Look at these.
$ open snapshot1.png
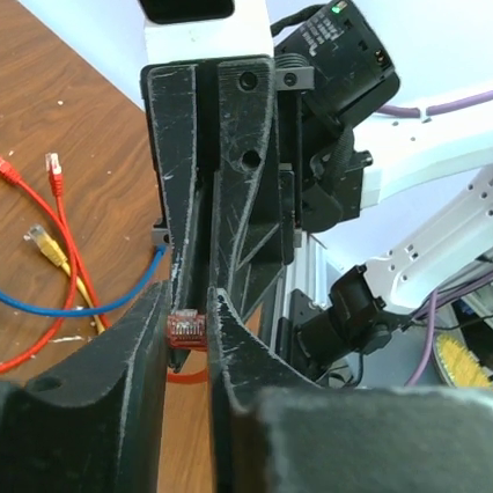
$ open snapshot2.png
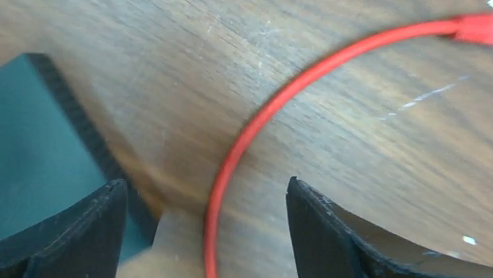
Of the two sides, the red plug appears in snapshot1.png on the left.
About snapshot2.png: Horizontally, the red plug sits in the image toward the right.
